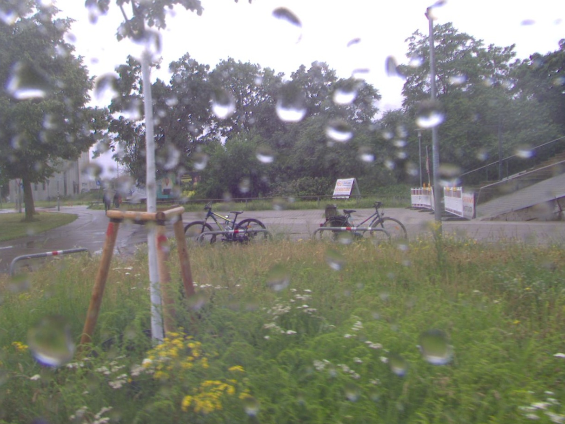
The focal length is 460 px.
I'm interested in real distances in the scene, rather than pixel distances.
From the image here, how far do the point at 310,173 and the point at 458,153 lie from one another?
491 inches

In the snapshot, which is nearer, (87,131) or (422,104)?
(87,131)

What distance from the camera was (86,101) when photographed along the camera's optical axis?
83.1 ft

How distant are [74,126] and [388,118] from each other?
2984 cm

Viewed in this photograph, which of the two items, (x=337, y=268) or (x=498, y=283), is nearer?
(x=498, y=283)

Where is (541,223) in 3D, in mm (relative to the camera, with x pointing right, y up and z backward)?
(7720, -314, -14401)

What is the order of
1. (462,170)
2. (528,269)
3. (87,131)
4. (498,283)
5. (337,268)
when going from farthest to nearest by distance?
(462,170)
(87,131)
(337,268)
(528,269)
(498,283)

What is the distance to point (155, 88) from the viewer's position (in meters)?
3.13

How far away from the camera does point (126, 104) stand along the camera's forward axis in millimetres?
48391

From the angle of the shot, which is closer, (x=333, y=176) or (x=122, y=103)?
(x=333, y=176)

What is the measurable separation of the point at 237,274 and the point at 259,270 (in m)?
0.33

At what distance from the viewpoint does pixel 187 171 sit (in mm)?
46952

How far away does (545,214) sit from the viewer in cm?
1469

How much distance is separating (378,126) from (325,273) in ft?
128

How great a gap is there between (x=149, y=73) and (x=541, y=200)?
15071 mm

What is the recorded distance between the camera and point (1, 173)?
26.9 meters

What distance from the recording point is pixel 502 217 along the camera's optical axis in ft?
50.1

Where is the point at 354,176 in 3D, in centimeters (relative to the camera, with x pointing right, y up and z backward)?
(640, 311, -4187)

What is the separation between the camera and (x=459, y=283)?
5.44m

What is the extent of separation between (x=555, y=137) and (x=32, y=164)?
3664cm

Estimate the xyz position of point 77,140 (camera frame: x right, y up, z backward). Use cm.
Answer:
(-1245, 415, -2675)

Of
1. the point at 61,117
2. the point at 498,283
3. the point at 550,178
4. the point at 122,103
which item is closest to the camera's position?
the point at 498,283

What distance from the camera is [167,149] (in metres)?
46.1
